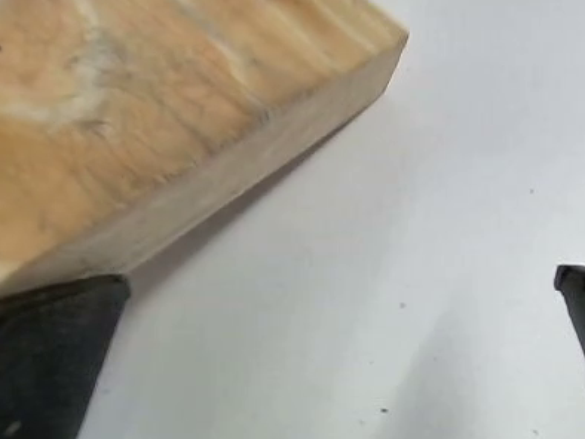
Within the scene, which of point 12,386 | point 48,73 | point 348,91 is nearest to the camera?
point 12,386

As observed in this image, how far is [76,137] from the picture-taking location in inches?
3.85

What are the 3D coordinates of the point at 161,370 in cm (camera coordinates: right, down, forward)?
(-3.4, 4.0, 12.6)

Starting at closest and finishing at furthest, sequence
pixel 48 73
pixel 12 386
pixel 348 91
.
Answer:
pixel 12 386, pixel 48 73, pixel 348 91

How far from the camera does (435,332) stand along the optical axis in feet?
0.431

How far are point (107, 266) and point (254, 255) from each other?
1.94 inches

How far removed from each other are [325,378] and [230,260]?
46 millimetres

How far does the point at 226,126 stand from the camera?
4.28 inches

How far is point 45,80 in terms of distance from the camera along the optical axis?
0.338ft

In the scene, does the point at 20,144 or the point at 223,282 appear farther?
the point at 223,282

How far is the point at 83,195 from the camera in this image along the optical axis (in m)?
0.092

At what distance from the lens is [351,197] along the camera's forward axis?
15.2 centimetres

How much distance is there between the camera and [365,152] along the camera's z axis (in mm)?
161

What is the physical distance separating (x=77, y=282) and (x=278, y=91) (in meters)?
0.065

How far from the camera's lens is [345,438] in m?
0.119

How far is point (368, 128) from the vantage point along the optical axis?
0.544ft

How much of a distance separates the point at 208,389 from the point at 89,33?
0.092 metres

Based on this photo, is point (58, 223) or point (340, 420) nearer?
point (58, 223)

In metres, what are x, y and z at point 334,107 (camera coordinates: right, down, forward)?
(0.014, -0.036, 0.145)

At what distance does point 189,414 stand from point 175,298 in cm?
3.2

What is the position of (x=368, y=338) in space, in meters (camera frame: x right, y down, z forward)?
(0.023, 0.036, 0.131)

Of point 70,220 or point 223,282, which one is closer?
point 70,220

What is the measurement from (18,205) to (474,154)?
138 mm
